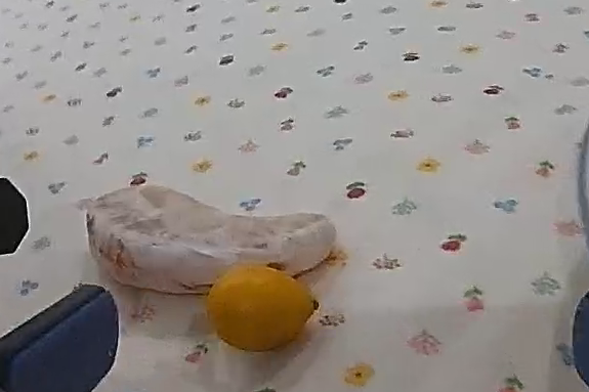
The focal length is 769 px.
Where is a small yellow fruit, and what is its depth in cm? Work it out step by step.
Pixel: (261, 308)
Endpoints: (213, 283), (303, 333)
Apparent size = √((303 − 213)² + (333 − 283)²) = 103 px
Physical size ≈ 2.8 cm
Depth = focal length × physical size ÷ apparent size = 769 × 2.8 ÷ 103 = 20.9 cm
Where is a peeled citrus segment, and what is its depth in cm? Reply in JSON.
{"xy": [208, 247], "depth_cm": 22.1}
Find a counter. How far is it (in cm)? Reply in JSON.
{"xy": [321, 73], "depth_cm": 33.8}
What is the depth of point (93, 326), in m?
0.12
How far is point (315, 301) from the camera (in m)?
0.21
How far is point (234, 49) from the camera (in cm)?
37.0
